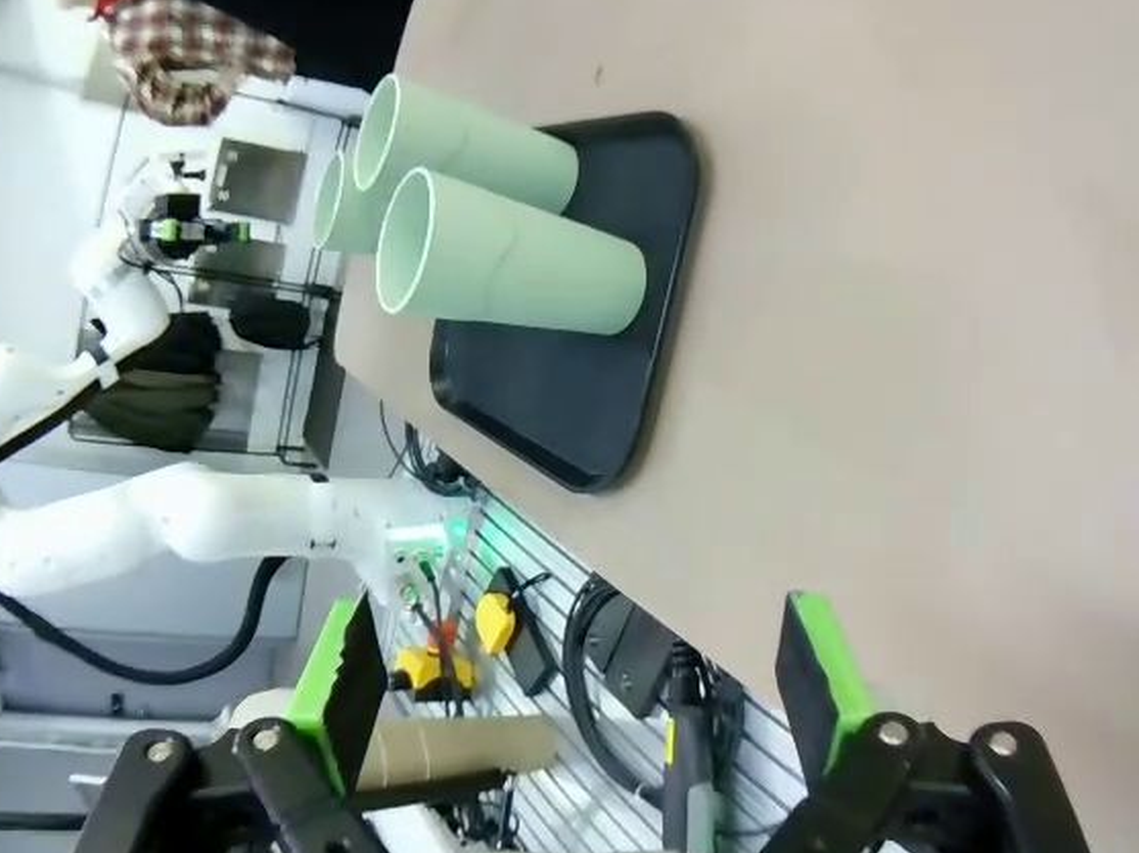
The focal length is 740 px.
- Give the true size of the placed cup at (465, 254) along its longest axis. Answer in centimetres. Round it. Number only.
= 17
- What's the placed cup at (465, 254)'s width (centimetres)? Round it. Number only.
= 7
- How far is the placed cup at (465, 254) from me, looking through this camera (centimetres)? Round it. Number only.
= 40
